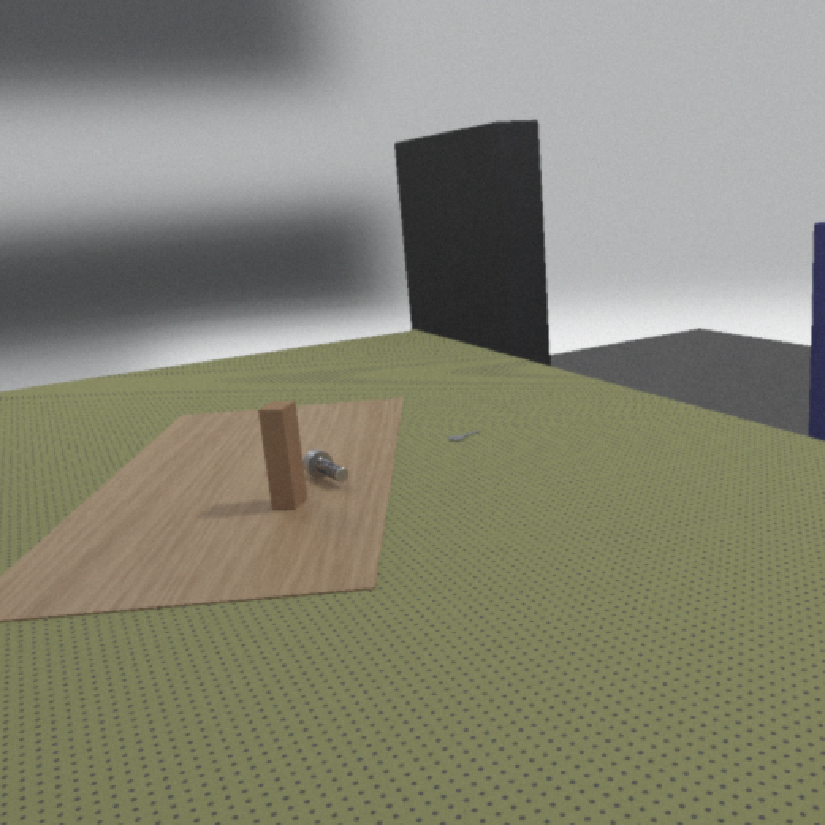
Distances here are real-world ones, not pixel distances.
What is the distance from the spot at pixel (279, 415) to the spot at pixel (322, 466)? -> 116 mm.
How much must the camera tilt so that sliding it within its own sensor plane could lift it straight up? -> 14 deg.
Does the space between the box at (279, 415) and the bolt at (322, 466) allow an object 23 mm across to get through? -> Yes.
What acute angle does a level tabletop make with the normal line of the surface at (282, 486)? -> 0 deg.
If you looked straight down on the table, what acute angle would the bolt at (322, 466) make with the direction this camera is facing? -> 30 deg.
